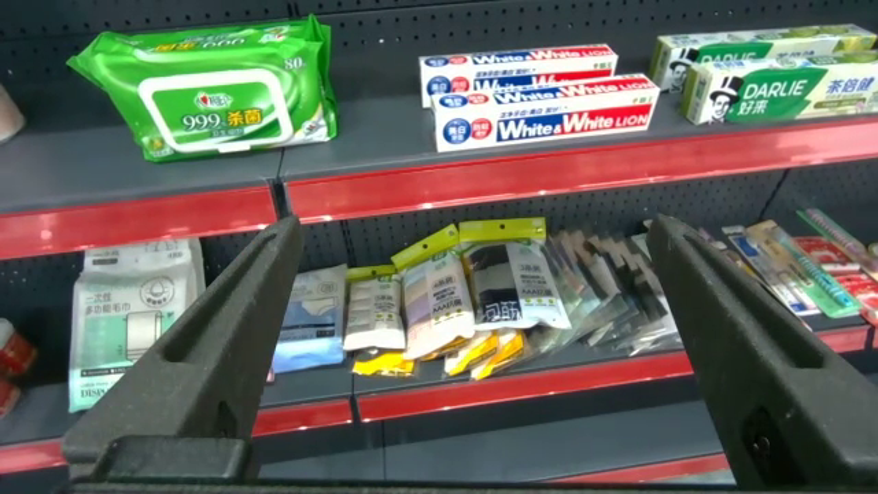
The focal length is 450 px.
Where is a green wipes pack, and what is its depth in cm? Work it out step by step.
Location: (217, 89)
Edge pixels: (111, 99), (327, 81)
Apparent size = sqrt((327 - 111)^2 + (99 - 81)^2) = 217 px
Real size ≈ 18.3 cm
Distance from the camera = focal length * real size / apparent size = 450 * 18.3 / 217 = 37.9 cm
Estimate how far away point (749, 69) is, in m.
0.414
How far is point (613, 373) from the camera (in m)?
0.702
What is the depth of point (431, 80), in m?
0.475
